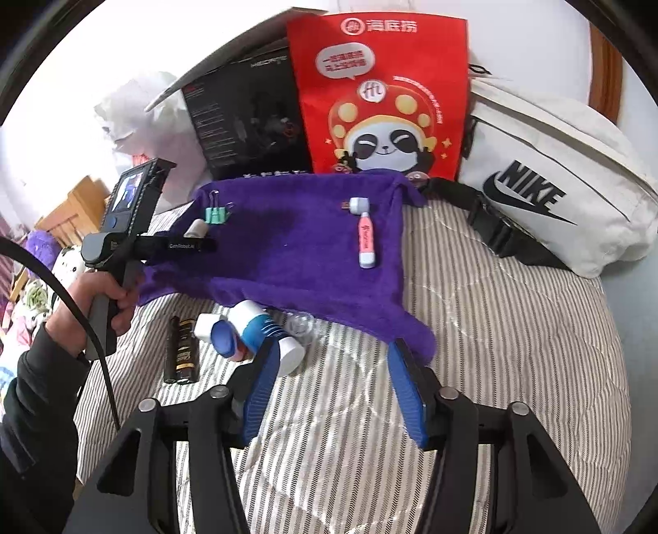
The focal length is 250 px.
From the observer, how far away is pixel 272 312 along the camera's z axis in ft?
0.847

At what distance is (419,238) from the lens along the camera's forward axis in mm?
299

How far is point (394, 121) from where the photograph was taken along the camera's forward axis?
285 millimetres

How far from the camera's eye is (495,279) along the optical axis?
9.73 inches

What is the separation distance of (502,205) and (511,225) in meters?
0.064

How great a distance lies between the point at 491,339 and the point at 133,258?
35.7 cm

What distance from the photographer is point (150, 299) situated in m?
0.294

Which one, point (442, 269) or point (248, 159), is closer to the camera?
point (442, 269)

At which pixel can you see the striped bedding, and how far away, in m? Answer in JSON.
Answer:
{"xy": [494, 349], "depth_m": 0.200}

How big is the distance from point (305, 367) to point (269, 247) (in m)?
0.165

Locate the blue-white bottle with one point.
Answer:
(267, 333)

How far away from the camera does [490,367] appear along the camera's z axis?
0.190 m

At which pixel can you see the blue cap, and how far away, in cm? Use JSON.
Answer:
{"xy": [224, 339], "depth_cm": 20.9}

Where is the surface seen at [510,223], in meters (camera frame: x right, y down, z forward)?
(0.208, -0.065, 0.240)

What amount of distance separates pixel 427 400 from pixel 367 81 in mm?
346

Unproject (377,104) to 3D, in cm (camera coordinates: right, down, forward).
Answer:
(5.7, -23.1, 27.3)

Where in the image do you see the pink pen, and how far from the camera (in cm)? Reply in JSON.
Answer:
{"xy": [366, 240], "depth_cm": 28.2}

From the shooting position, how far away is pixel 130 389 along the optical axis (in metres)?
0.212

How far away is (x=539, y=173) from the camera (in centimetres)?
21.1

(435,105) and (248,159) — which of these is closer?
(435,105)
